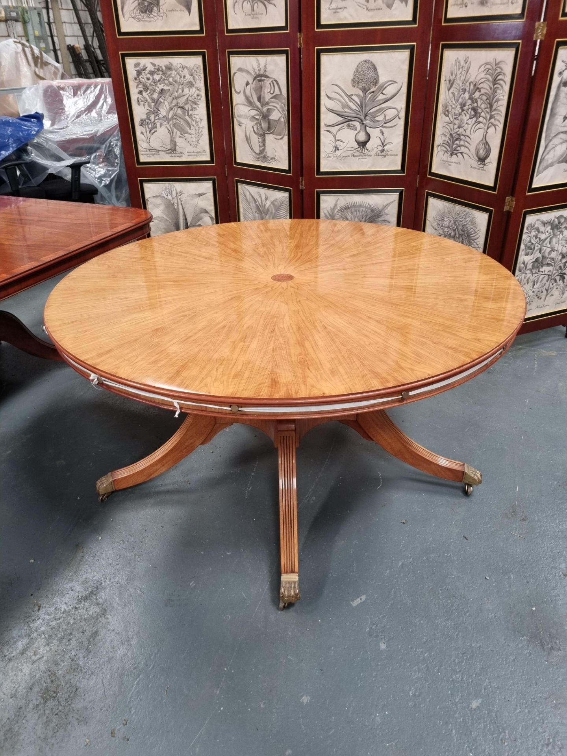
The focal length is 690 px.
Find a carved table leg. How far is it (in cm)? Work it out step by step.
Position in the image: (288, 512)
Edges: (285, 420), (289, 603)
Size in the image = √((289 - 285)² + (603 - 420)²) = 183 px
True size ≈ 52.6 cm
Distance from the camera = focal length × true size / size in the image = 690 × 52.6 / 183 = 198.3 cm
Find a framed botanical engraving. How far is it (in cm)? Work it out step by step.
Position in the image: (472, 111)
Edges: (462, 182), (482, 43)
Size in the image = √((482 - 462)² + (182 - 43)²) = 140 px
True size ≈ 57.6 cm
Distance from the camera = focal length × true size / size in the image = 690 × 57.6 / 140 = 283.9 cm
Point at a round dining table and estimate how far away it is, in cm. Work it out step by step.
Position in the image: (286, 336)
Edges: (52, 340), (521, 325)
Size in the image = √((521 - 52)² + (340 - 325)²) = 469 px
True size ≈ 125.0 cm
Distance from the camera = focal length × true size / size in the image = 690 × 125.0 / 469 = 183.9 cm
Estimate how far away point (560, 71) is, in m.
2.589
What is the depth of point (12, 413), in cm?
277.8
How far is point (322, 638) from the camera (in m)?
1.862
